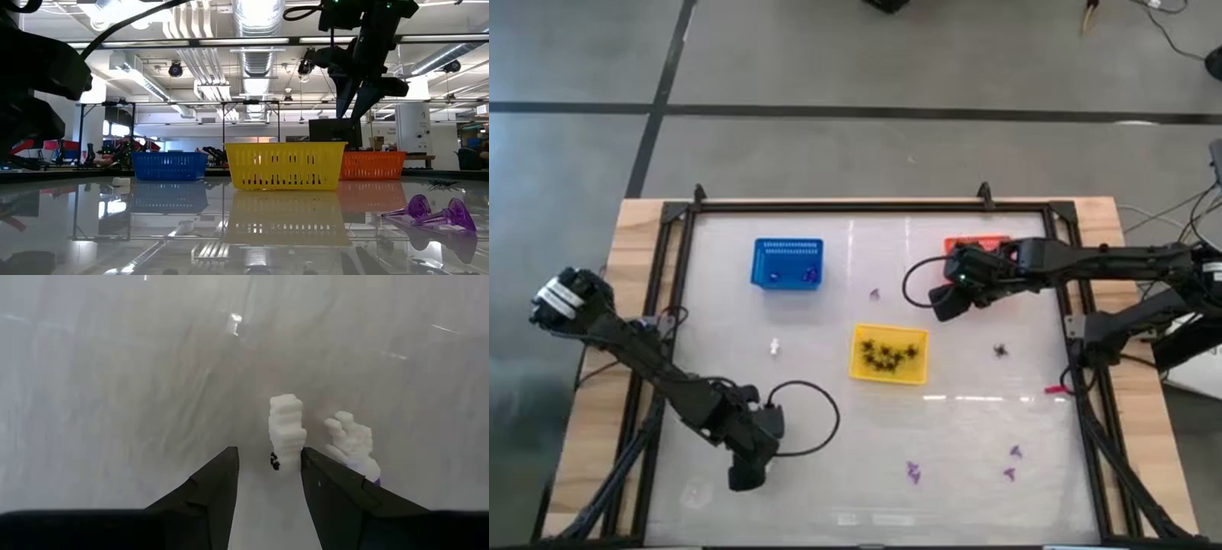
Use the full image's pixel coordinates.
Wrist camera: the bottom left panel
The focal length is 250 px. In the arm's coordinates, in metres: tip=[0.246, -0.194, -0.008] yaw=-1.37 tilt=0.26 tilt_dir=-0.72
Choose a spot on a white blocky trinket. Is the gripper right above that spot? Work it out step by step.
White blocky trinket: pixel (286, 430)
Spot straight below the gripper: (269, 458)
Error right in the picture: about 0.003 m
Error up in the picture: about 0.016 m
Picture right, in the arm's axes = (cos(yaw), sin(yaw)) = (cos(-1.37), sin(-1.37)) = (0.199, -0.980)
Picture up, in the arm's axes = (-sin(yaw), cos(yaw)) = (0.980, 0.199)
Move = error right * picture right + error up * picture up = 0.003 * (0.199, -0.980) + 0.016 * (0.980, 0.199) = (0.016, 0.000) m
Goal = tip + move = (0.246, -0.194) + (0.016, 0.000) = (0.262, -0.194) m
Distance to move = sqrt(0.016^2 + 0.000^2) = 0.016 m
Lined up (within 0.02 m)? 0.016 < 0.02, so yes
